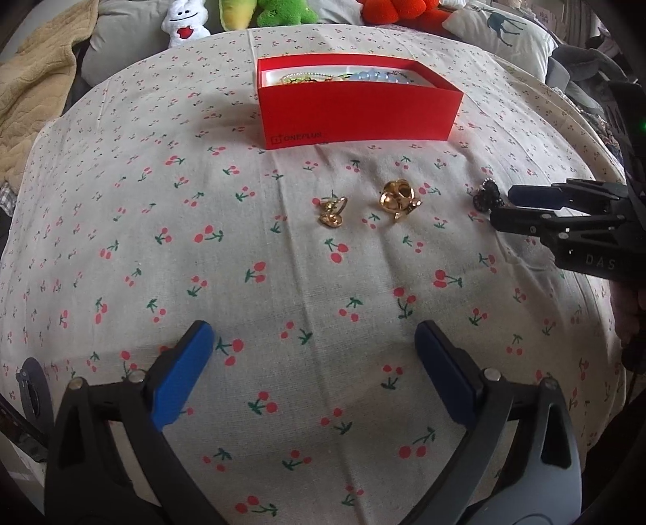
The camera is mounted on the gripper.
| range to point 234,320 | 4.5 in. |
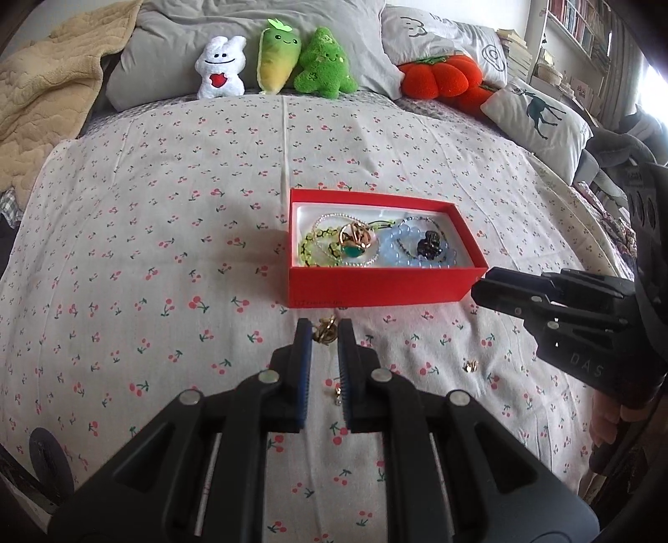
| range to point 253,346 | 7.2 in. |
